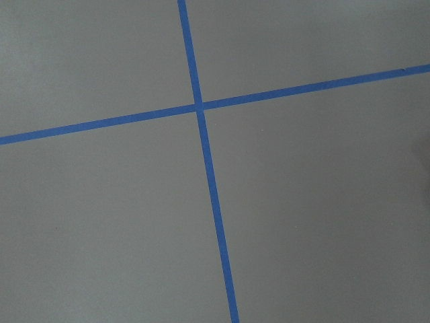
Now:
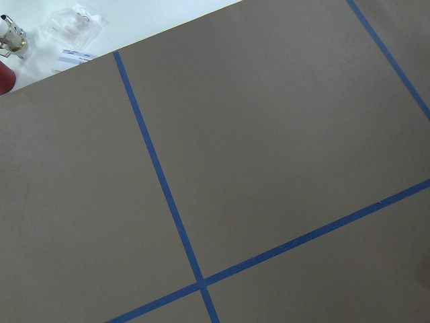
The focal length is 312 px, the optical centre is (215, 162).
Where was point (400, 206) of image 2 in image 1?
[423, 78]
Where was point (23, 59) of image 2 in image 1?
out of view
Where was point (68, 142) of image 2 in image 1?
out of view
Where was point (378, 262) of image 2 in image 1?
[381, 127]
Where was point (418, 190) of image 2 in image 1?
out of view
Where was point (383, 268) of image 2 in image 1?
[384, 133]
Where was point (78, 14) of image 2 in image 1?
out of view
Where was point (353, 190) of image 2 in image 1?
[381, 50]
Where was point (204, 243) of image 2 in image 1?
[211, 67]
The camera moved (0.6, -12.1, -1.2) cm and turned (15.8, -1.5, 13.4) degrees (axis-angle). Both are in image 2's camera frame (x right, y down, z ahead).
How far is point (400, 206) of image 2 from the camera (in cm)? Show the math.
Same point in image 1: (423, 78)
Lens distortion: small
Corrected for the turn = (423, 78) rotated by (-15.8, 1.5, -13.4) degrees = (409, 120)
Parallax in y = 120 − 206 = -86 px
Pixels from centre = 120 − 162 = -42 px
Depth = (focal length × move down − pixels from centre × move ahead) ÷ parallax = (312 × (-12.1) − (-42) × (-1.2)) ÷ (-86) = (-3775.2 − 50.4) ÷ (-86) = -3825.6 ÷ (-86) = 44.5 cm
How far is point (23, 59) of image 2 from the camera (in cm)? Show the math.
Same point in image 1: out of view, so can't triangulate
Depth ≈ 64.5 cm
